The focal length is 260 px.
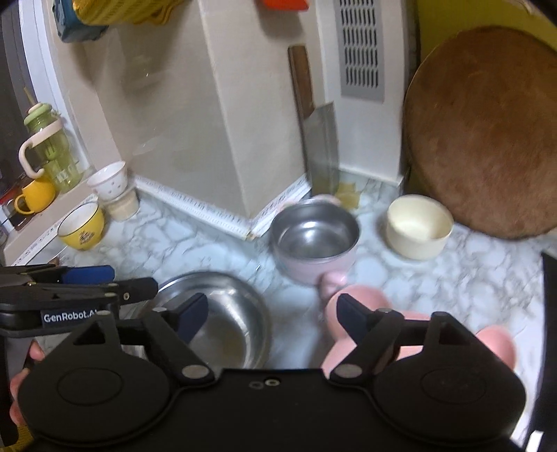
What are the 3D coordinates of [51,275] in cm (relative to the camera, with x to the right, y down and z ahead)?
(-19.3, 3.5, 16.2)

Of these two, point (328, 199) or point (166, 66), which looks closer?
point (166, 66)

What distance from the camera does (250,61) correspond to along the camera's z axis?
0.874ft

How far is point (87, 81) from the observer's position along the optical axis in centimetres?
43.3

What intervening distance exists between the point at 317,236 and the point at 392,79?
0.947ft

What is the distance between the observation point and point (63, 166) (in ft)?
1.564

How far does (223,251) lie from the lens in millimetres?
446

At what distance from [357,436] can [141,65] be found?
0.454 metres

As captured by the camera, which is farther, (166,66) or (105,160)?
(105,160)

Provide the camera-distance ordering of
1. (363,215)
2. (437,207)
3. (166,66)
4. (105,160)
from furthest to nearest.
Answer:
(105,160), (363,215), (437,207), (166,66)

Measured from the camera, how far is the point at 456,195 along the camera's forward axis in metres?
0.372

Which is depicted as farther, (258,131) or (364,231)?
(364,231)

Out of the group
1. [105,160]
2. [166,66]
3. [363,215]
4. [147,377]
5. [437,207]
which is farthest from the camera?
[105,160]

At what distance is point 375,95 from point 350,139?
108 mm

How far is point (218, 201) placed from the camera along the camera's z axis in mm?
403

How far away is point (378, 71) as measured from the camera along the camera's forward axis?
33.1cm

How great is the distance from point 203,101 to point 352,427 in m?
0.325

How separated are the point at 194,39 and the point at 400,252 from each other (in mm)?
406

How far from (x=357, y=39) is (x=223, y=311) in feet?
1.551

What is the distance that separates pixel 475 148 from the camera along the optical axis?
29.7 cm

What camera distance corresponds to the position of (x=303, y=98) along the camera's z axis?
1.135 ft

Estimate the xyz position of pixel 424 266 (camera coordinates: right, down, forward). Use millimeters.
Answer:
(239, 48, 359)

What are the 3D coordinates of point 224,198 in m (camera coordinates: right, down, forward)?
(-0.073, -0.057, 0.386)
